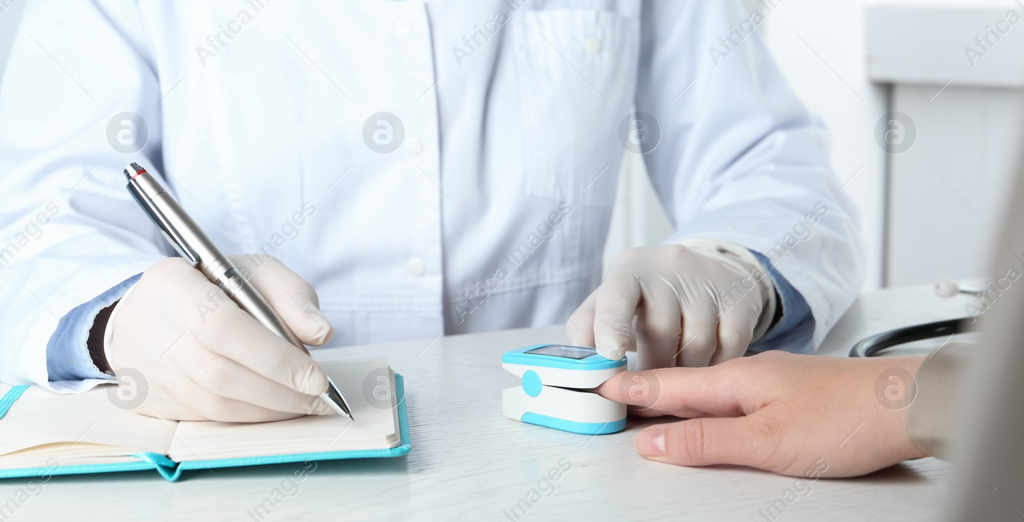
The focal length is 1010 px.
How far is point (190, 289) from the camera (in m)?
0.417
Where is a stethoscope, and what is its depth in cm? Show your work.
Position in the image: (920, 329)
Edge pixels: (851, 356), (983, 293)
Size in pixels = √((983 - 851)² + (356 - 293)²) = 146 px
Real size ≈ 7.7 cm
Depth = focal length × real size / size in pixels = 1010 × 7.7 / 146 = 53.3 cm
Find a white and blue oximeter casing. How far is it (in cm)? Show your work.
Position in the image: (559, 390)
Edge pixels: (502, 366), (624, 409)
Size in pixels = √((624 - 502)² + (409 - 366)²) = 129 px
Real size ≈ 5.2 cm
Depth = focal length × real size / size in pixels = 1010 × 5.2 / 129 = 40.7 cm
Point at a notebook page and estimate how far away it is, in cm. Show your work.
Position in the image: (305, 428)
Edge pixels: (168, 455), (393, 402)
Size in pixels = √((393 - 168)² + (455 - 402)²) = 231 px
Real size ≈ 8.9 cm
Depth = focal length × real size / size in pixels = 1010 × 8.9 / 231 = 38.9 cm
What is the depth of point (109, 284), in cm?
46.2
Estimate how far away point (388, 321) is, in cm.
63.8
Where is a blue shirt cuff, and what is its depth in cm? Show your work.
Position in the image: (78, 337)
Edge pixels: (54, 381), (136, 274)
Size in pixels = √((136 - 54)² + (381 - 274)²) = 135 px
Real size ≈ 6.2 cm
Depth = focal length × real size / size in pixels = 1010 × 6.2 / 135 = 46.4 cm
